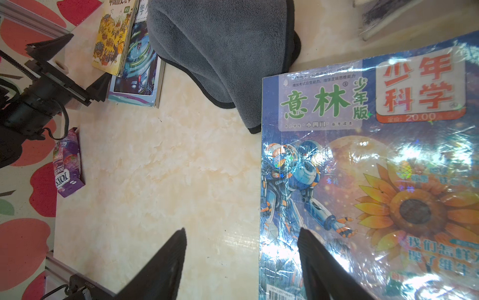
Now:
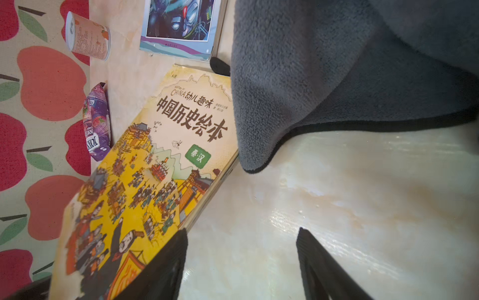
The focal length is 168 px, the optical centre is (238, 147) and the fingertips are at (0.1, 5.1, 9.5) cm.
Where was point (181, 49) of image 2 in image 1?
[137, 100]
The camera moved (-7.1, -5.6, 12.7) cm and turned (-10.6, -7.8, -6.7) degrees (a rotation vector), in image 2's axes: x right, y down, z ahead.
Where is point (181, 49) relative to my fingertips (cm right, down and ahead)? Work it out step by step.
Same point in image 1: (137, 100)
Lens distortion: small
With the camera's turn undone = (137, 100) rotated by (10.6, 7.8, 6.7) degrees = (168, 58)
Parallax in x = 168 - 181 = -13 px
Pixels from centre = 168 - 238 = -70 px
Depth = (focal length * move right - pixels from centre * move ahead) / parallax = (168 * (-7.1) - (-70) * 12.7) / (-13) = (-1192.8 - (-889)) / (-13) = -303.8 / (-13) = 23.4 cm
Right of the camera: about -8.0 cm
Down from the camera: about -12.8 cm
From the fingertips = (right, down, depth) - fingertips = (-8.0, -12.8, 23.4) - (0.1, 5.1, 9.5) = (-8.1, -17.9, 13.9) cm
Would the fingertips close on that exact spot? no
